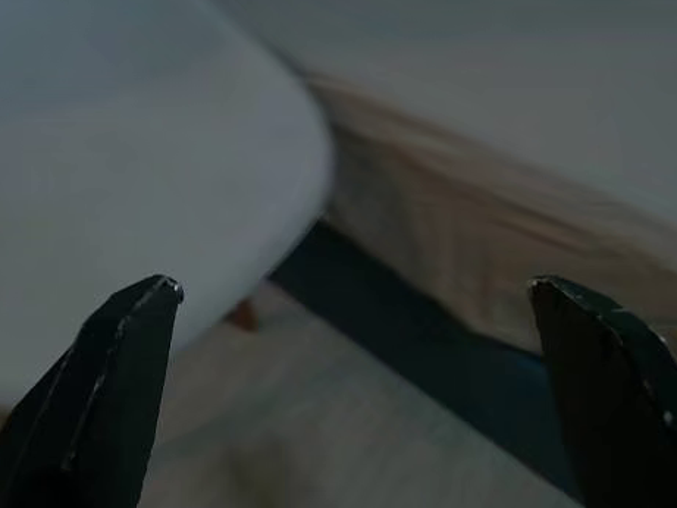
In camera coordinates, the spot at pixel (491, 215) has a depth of 67.0 cm.
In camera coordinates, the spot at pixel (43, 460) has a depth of 6.5 cm.
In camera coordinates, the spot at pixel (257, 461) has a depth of 83.9 cm.
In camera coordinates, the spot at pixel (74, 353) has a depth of 7.9 cm.
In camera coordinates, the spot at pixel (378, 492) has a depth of 84.7 cm.
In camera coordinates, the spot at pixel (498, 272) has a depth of 71.1 cm.
